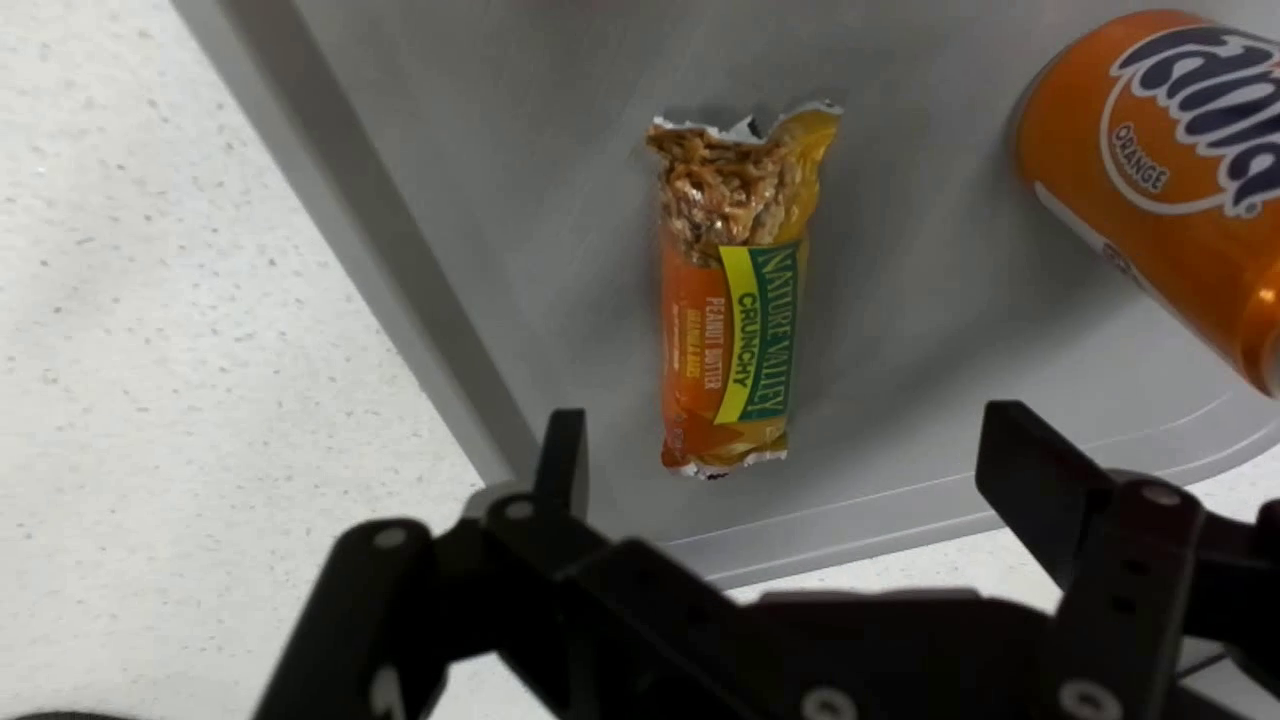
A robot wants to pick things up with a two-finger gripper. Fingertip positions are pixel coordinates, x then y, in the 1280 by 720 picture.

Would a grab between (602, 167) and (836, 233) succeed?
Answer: Yes

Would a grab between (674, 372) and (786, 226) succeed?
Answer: No

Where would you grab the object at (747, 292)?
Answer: [[627, 311], [825, 297]]

